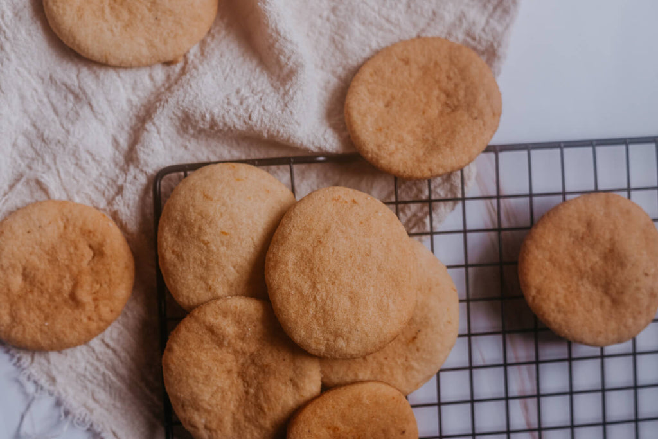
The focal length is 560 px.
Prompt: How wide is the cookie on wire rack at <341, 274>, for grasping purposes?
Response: 0.069 m.

